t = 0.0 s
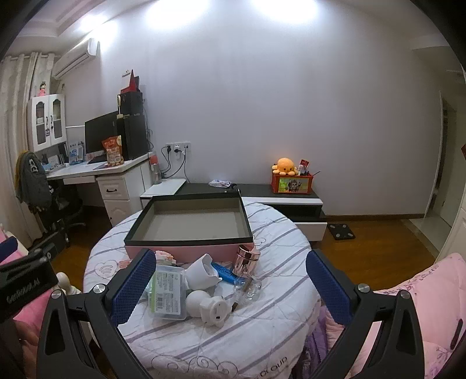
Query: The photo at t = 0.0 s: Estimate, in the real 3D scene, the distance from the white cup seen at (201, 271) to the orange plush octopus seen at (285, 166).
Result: 1.238 m
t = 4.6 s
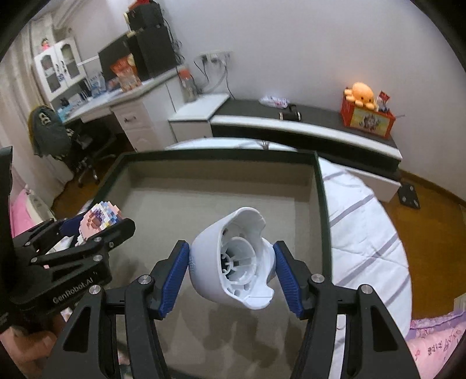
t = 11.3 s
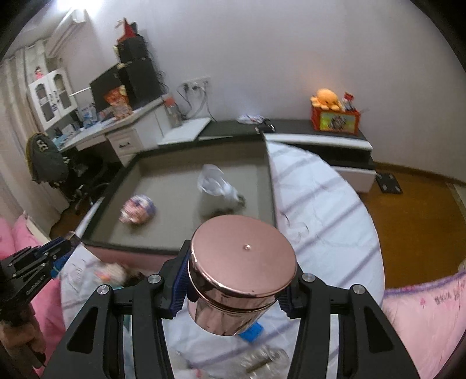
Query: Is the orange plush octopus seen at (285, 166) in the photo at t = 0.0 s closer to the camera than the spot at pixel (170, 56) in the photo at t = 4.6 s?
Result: No
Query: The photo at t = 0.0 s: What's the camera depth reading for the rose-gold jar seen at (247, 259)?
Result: 0.312 m
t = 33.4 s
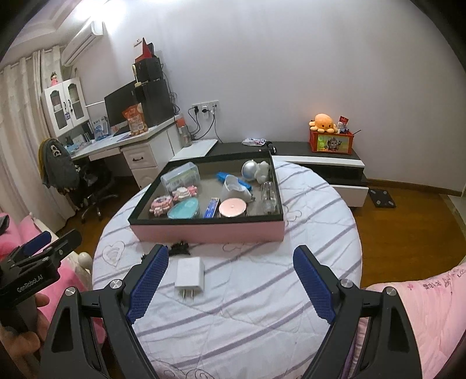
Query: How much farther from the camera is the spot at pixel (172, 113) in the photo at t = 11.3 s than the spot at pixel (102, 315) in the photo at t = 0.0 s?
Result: 1.219 m
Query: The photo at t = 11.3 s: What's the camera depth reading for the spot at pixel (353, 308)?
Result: 0.051 m
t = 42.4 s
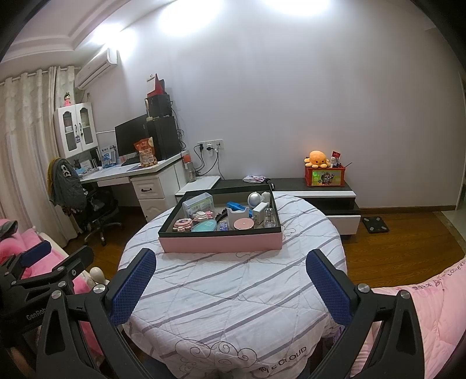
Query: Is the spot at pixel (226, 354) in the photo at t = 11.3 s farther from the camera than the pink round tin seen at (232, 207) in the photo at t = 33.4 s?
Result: No
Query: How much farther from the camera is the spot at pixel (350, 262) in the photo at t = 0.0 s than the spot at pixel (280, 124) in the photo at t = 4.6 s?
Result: 0.283 m
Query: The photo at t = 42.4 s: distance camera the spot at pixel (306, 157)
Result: 1.460 m
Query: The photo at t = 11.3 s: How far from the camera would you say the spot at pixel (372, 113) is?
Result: 0.954 m
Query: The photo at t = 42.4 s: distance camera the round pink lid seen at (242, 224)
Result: 0.387 m
